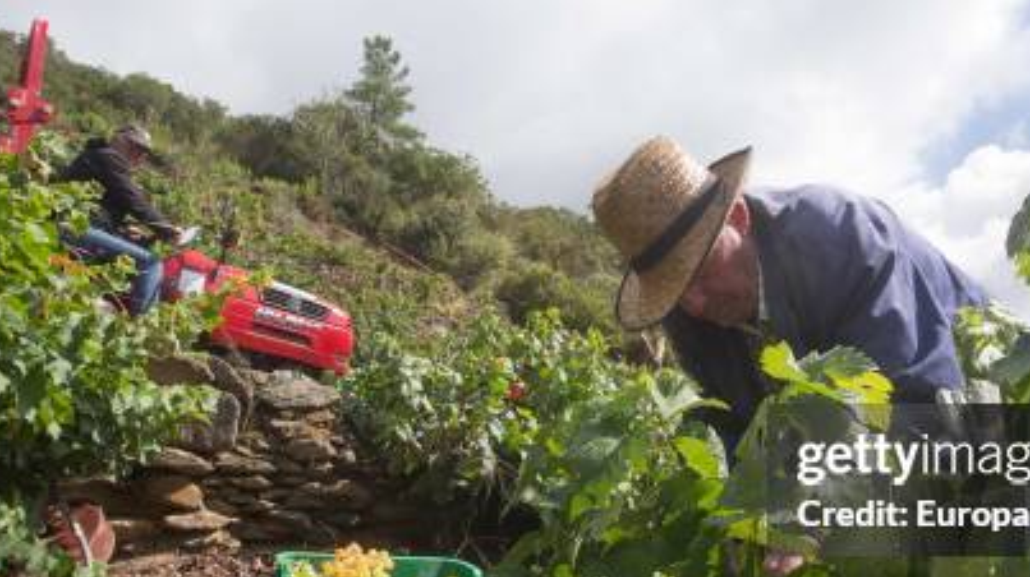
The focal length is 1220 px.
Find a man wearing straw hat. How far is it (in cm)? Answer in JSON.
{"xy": [778, 277], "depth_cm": 244.7}
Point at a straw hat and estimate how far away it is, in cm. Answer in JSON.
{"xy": [663, 223], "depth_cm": 255.8}
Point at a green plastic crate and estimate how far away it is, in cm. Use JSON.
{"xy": [399, 570], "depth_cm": 298.0}
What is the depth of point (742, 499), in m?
1.404
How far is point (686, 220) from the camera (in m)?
2.549
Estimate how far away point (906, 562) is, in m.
1.377
